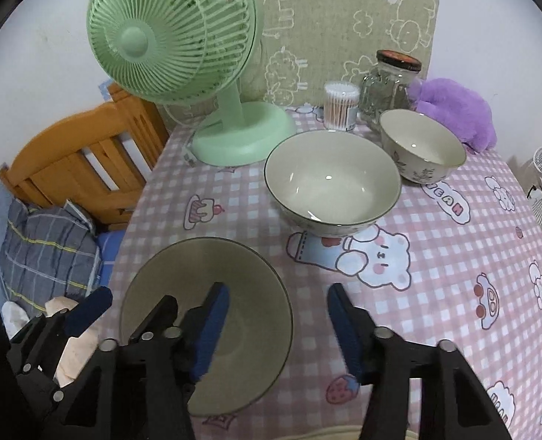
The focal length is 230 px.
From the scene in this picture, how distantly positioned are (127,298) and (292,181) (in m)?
0.19

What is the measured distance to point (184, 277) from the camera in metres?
0.17

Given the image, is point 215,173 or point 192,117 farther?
point 192,117

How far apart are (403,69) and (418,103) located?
0.372ft

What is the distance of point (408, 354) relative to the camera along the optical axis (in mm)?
58

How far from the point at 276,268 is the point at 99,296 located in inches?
6.63

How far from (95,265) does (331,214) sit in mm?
725

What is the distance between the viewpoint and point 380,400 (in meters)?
0.04

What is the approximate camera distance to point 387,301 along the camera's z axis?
7.50 inches

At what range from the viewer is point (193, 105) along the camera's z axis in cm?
41.7

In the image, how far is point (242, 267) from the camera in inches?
6.35

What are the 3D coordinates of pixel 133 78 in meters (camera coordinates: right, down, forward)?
(-0.148, -0.154, 0.178)

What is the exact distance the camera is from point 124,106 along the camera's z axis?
1.168ft

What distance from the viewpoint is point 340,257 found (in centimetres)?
22.4

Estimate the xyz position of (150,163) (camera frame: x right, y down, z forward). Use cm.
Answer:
(-29.5, -14.0, 49.3)

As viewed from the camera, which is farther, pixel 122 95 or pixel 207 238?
pixel 122 95

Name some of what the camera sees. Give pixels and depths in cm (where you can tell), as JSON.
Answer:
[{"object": "glass jar", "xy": [389, 84]}, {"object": "purple plush toy", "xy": [457, 113], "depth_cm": 27.9}, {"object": "small bowl", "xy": [422, 149], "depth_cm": 26.8}, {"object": "green fan", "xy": [175, 39]}, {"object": "smoked glass plate", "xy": [254, 322]}, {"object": "pink checked tablecloth", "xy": [446, 273], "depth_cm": 19.5}]
